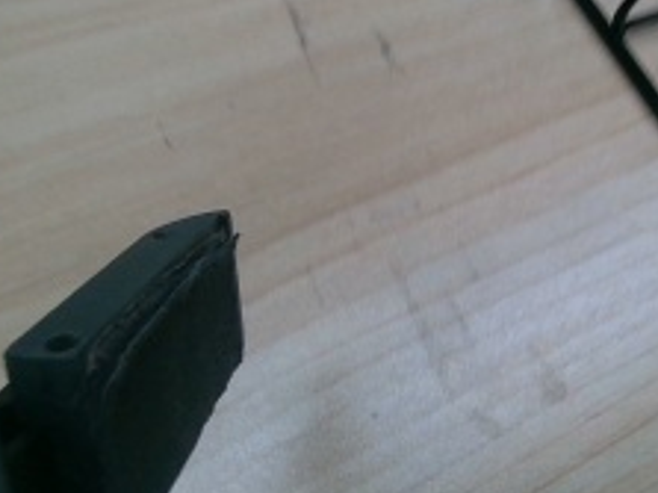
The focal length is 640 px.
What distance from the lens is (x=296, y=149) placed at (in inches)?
6.81

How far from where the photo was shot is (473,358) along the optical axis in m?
0.145

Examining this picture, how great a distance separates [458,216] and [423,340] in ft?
0.106

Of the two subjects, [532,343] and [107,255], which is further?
[107,255]

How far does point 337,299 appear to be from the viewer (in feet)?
0.512

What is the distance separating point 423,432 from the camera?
0.465ft

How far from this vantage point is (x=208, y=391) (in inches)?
3.57

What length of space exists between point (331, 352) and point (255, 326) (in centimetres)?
2.0

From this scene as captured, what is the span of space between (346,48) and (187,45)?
0.152 ft

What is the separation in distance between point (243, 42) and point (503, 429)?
0.128 m

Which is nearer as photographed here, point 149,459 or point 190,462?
point 149,459

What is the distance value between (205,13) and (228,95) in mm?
32

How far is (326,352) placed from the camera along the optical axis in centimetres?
15.2

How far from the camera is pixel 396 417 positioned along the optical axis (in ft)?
0.472

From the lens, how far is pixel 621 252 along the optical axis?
0.484 feet

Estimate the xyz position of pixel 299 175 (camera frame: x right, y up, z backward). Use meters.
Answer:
(-0.007, 0.019, -0.170)

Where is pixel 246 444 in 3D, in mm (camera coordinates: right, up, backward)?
(-17, -43, -148)

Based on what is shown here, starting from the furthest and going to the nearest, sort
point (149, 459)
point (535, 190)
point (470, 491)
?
1. point (535, 190)
2. point (470, 491)
3. point (149, 459)

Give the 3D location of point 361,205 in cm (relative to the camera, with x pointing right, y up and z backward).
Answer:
(0.9, 1.1, -16.4)

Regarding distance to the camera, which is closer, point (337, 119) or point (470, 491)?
point (470, 491)

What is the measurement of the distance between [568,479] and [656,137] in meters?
0.089

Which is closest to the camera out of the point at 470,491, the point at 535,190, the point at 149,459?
the point at 149,459

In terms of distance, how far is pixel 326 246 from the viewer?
0.161 m
